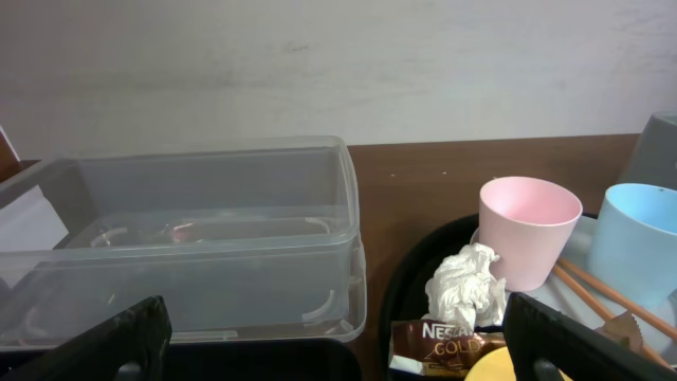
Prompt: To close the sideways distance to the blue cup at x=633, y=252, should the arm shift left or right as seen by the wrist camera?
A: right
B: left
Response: A

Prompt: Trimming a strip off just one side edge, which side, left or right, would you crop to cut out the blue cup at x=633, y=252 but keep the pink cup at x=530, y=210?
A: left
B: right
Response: B

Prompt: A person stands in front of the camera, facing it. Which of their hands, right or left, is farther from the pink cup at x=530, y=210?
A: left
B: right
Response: B

